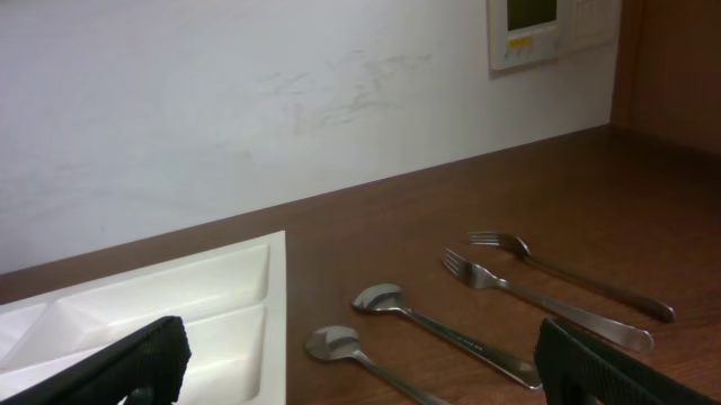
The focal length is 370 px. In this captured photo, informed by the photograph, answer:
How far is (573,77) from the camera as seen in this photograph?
0.635 metres

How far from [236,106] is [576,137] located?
1.918 feet

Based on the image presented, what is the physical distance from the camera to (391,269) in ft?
1.359

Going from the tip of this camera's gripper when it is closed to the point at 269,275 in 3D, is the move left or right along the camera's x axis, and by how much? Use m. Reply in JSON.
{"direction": "left", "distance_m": 0.087}

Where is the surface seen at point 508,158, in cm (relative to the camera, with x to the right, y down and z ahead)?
(26.1, -7.4, 62.8)

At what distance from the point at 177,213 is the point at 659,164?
739 mm

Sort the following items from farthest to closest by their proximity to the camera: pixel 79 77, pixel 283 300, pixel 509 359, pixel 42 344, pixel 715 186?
pixel 79 77 > pixel 715 186 > pixel 42 344 > pixel 283 300 > pixel 509 359

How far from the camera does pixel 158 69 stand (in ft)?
1.714

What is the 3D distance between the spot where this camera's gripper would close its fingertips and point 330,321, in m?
0.280

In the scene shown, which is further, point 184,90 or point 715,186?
point 184,90

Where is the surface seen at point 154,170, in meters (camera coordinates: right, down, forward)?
(-0.322, -0.049, 0.579)

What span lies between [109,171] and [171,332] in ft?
1.952

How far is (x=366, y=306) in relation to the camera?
1.185 ft

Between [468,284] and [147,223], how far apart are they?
0.528 metres

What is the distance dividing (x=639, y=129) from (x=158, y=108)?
79.2 cm

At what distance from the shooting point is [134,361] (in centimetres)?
7.4

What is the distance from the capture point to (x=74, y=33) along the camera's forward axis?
489 millimetres

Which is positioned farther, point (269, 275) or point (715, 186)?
point (715, 186)

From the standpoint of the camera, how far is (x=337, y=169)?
63.0 centimetres

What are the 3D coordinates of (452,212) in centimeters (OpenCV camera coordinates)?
(13.0, 1.5, 50.2)

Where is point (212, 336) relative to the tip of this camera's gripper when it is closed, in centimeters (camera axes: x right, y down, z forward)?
(-12.9, 8.7, 23.0)

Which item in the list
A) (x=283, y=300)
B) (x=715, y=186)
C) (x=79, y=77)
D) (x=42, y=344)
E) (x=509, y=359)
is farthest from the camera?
(x=79, y=77)

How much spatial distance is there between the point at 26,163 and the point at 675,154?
37.67 inches

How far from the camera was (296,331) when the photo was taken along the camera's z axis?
14.04 inches

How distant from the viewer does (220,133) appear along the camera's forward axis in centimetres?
57.3

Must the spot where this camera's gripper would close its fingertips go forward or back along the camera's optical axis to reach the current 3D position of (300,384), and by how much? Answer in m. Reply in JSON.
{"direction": "forward", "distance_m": 0.205}
